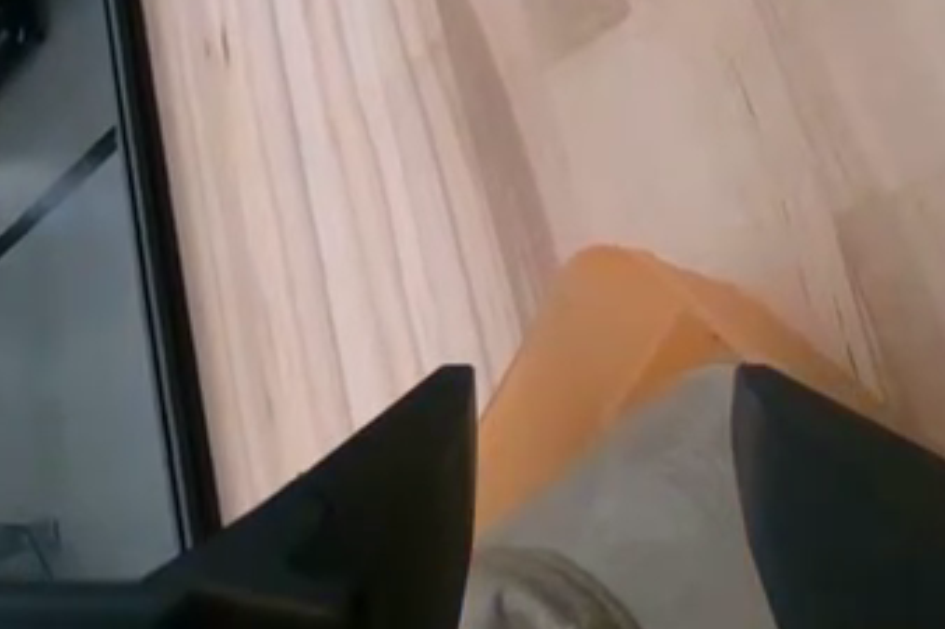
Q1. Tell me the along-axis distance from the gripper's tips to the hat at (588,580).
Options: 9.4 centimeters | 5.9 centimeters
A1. 9.4 centimeters

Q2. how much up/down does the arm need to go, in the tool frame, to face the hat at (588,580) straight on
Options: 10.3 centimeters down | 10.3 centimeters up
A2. 10.3 centimeters down

